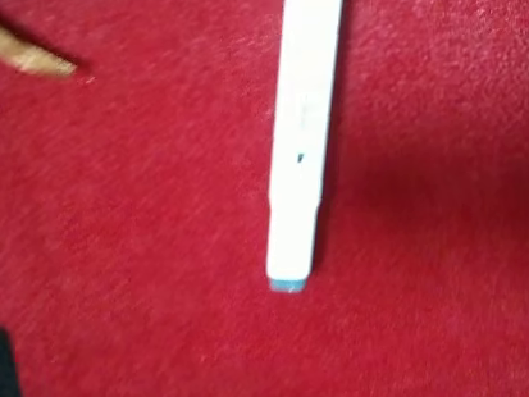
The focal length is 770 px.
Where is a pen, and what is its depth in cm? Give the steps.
Pixel: (305, 77)
Edges: (277, 77), (333, 82)
Size in the image = sqrt((333 - 277)**2 + (82 - 77)**2) = 56 px
Real size ~ 1.7 cm
Depth = focal length * real size / size in the image = 770 * 1.7 / 56 = 23.4 cm
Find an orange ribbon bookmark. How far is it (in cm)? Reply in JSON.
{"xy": [1, 44], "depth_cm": 22.0}
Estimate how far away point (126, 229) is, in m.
0.248
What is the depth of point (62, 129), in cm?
23.7
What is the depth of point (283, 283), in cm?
25.3
